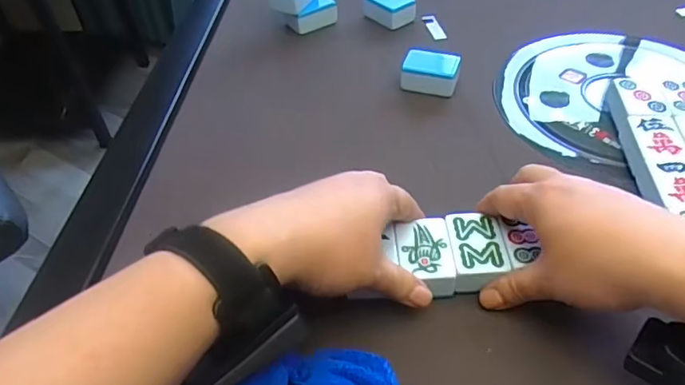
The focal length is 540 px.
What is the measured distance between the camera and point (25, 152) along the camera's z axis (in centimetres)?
163.6

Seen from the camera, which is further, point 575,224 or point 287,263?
point 575,224

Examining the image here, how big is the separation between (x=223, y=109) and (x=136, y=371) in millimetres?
358

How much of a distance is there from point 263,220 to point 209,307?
52mm

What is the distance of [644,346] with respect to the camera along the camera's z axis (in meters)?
0.299

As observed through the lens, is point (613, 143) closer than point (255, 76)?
Yes

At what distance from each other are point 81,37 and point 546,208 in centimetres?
197.0

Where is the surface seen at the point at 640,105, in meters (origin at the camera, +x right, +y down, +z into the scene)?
(0.257, -0.075, 0.464)

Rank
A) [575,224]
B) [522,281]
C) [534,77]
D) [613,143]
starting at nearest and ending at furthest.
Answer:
1. [575,224]
2. [522,281]
3. [613,143]
4. [534,77]

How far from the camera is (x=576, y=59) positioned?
562mm

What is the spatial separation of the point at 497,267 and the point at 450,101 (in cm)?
21.6

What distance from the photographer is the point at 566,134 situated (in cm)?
48.1

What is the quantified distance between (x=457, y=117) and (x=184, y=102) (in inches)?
10.40

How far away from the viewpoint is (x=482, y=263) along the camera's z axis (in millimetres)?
363

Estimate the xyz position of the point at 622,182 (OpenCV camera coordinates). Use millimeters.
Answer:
(229, -8, 441)

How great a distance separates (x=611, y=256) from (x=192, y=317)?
0.707 ft

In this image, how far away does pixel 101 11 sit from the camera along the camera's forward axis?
183.6 cm

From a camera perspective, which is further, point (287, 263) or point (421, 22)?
point (421, 22)

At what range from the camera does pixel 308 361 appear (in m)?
0.319

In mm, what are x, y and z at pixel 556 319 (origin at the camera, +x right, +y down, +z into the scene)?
(140, 83, 352)

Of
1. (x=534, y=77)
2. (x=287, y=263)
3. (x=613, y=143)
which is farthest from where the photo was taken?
(x=534, y=77)

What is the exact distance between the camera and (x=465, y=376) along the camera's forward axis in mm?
361

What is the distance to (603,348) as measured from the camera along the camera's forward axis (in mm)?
336
